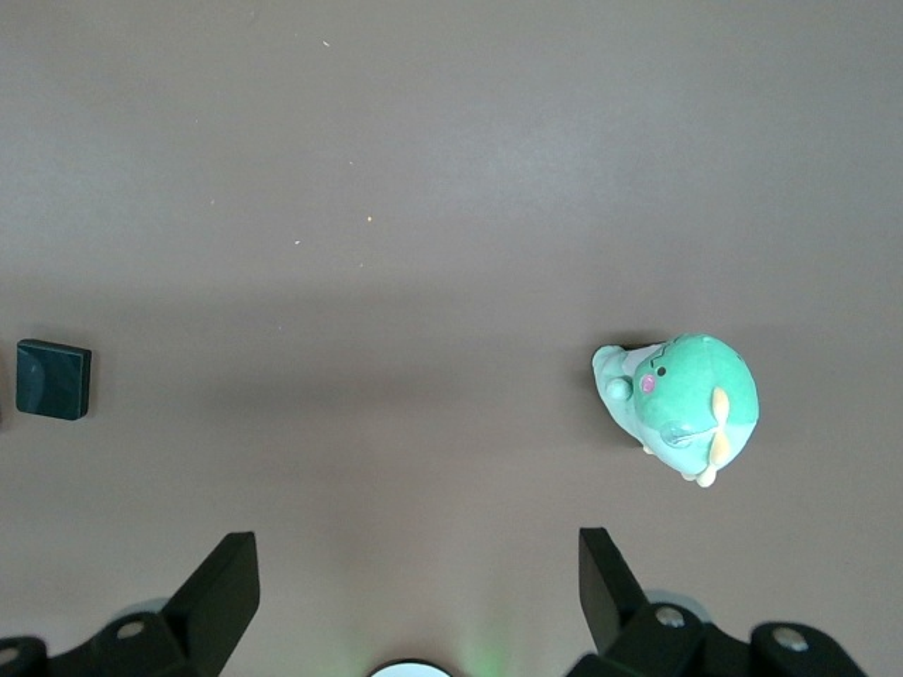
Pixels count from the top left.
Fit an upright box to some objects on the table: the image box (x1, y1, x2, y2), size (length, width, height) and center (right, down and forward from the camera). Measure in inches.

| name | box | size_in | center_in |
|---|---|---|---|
| teal plush toy | [593, 334, 759, 487] | [4.4, 3.7, 7.1] | [8.1, 1.7, 20.7] |

